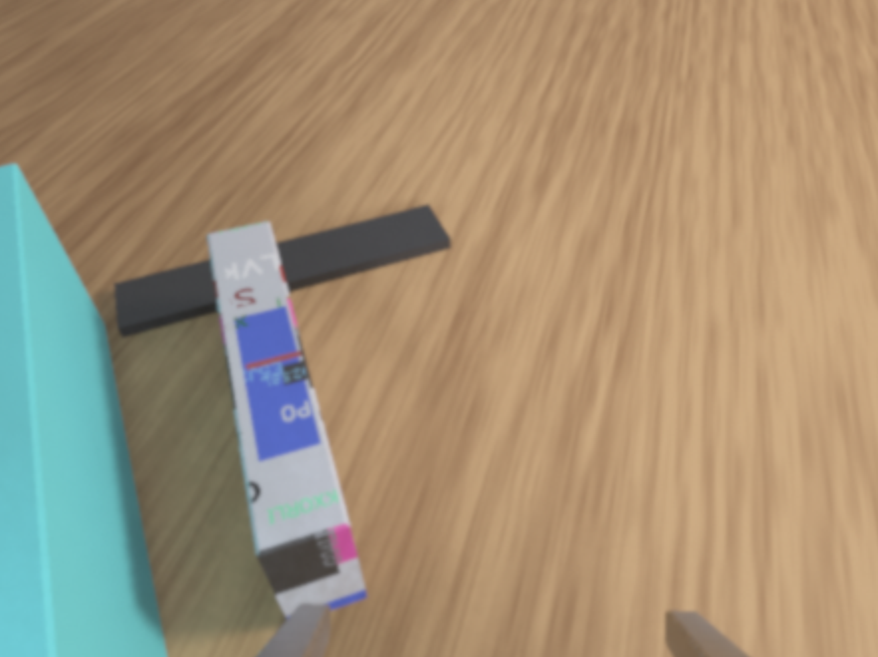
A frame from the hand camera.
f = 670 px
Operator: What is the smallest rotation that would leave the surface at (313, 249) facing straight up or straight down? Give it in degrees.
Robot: About 0°.
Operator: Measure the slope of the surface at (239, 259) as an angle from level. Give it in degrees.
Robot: About 0°.
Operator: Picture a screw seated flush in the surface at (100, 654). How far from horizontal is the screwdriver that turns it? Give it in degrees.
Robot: About 0°.
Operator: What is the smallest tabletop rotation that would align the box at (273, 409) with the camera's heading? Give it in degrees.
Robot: About 18°.
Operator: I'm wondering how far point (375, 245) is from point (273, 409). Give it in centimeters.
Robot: About 11 centimetres.
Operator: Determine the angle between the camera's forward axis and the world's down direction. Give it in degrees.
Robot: About 43°.
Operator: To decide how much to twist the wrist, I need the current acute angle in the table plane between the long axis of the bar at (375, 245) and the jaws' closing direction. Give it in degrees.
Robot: About 23°.
